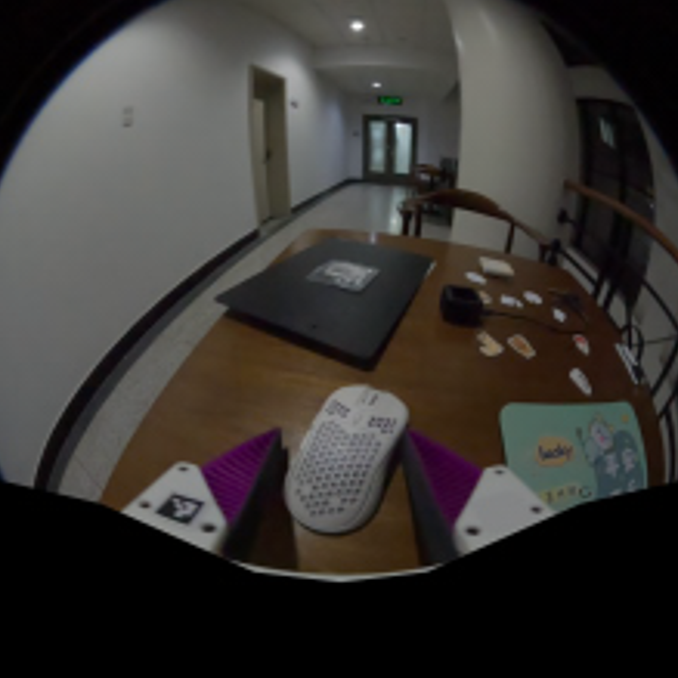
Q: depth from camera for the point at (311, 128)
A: Roughly 133.2 in
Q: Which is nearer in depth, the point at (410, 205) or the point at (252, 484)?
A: The point at (252, 484)
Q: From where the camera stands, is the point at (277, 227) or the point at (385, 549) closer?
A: The point at (385, 549)
